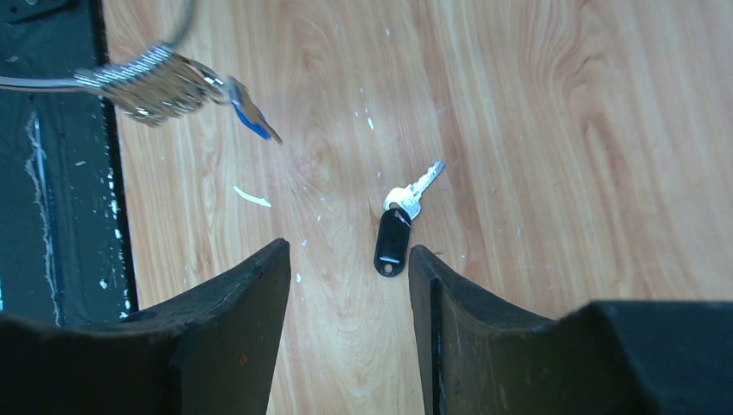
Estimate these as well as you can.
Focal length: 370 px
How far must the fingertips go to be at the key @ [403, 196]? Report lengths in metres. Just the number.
0.123
